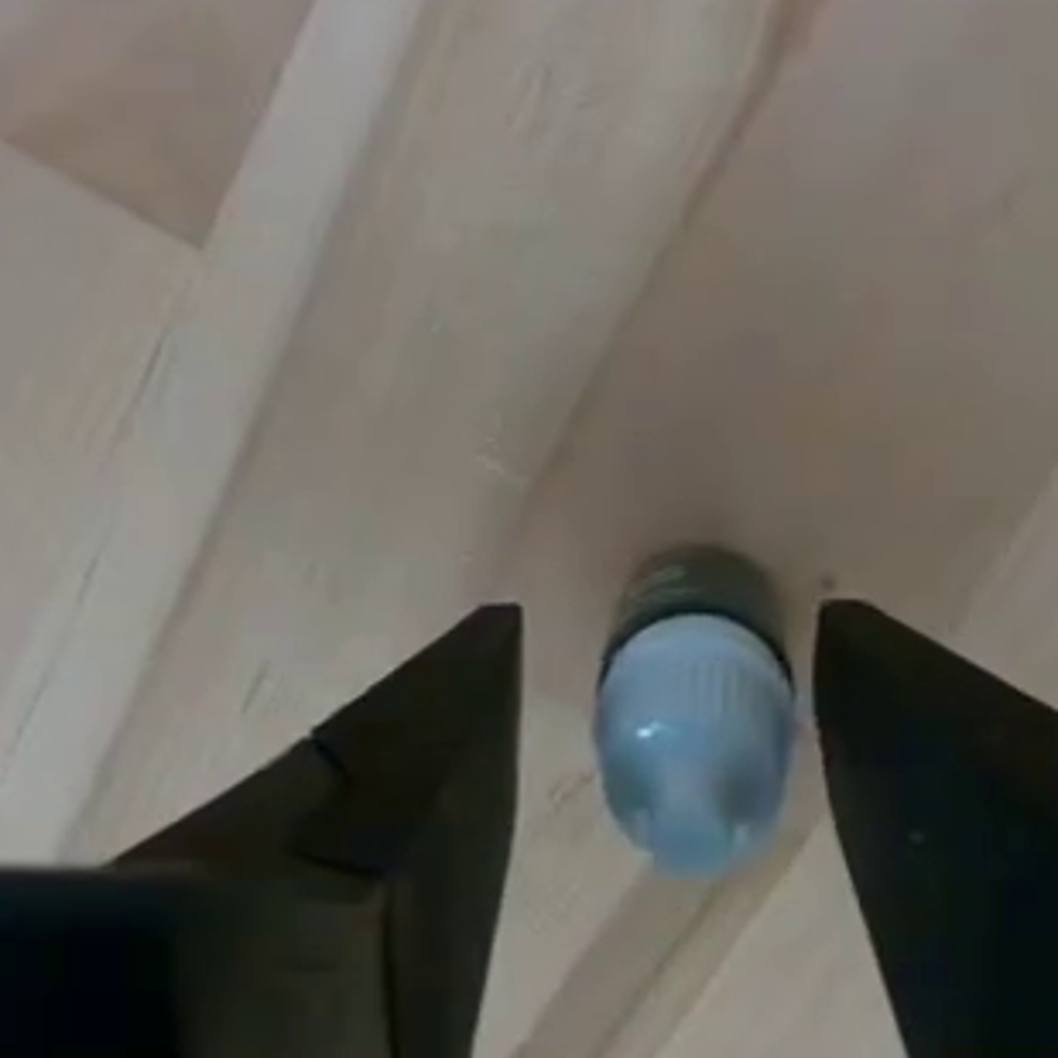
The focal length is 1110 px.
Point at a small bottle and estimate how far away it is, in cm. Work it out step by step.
Pixel: (693, 737)
Endpoints: (597, 710), (796, 710)
Apparent size = 796 - 597 = 199 px
Real size: about 1.8 cm
Distance = focal length * real size / apparent size = 1110 * 1.8 / 199 = 10.0 cm
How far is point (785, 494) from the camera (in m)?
0.120
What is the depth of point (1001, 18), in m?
0.109
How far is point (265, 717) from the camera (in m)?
0.131
